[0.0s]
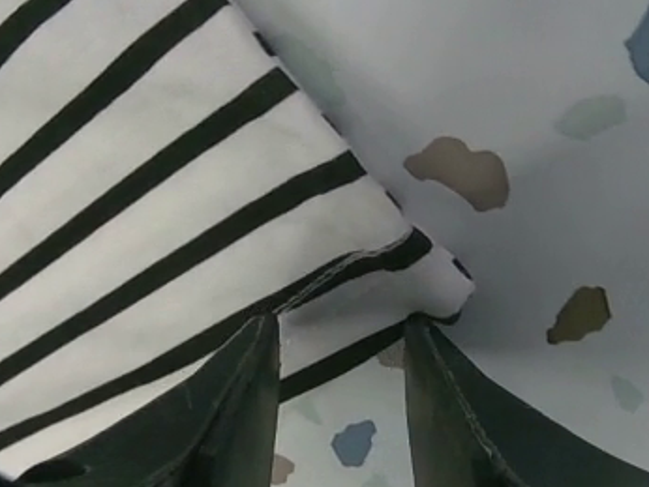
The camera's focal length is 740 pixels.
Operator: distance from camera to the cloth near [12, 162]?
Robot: 16.6 cm
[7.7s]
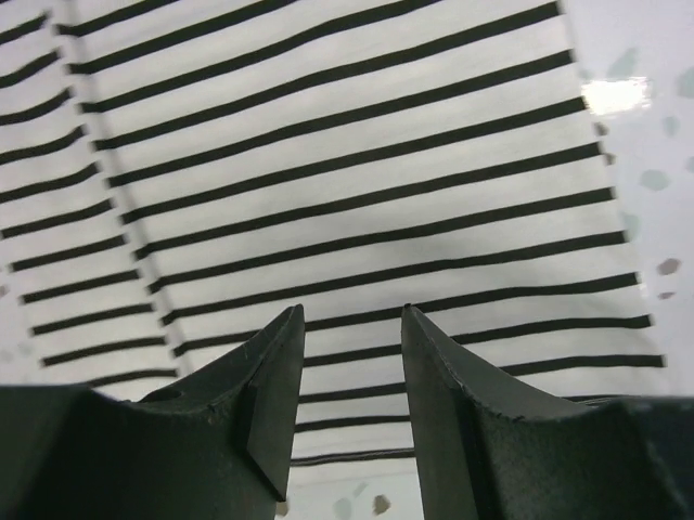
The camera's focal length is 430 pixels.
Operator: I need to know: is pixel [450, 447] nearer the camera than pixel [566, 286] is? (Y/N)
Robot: Y
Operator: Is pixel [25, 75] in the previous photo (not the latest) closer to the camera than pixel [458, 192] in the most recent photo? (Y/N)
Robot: Y
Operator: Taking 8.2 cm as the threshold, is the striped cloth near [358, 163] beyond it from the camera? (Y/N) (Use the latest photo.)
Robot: Y
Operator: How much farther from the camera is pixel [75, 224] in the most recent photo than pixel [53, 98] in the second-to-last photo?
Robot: 7.9 cm
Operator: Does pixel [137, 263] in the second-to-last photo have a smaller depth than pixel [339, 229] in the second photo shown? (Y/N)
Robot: Y
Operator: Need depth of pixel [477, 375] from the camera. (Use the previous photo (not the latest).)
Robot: 10.9 cm
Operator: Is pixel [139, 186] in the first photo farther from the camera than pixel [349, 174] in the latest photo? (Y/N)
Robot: N
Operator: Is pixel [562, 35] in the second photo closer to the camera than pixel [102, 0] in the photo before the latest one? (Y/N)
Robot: N
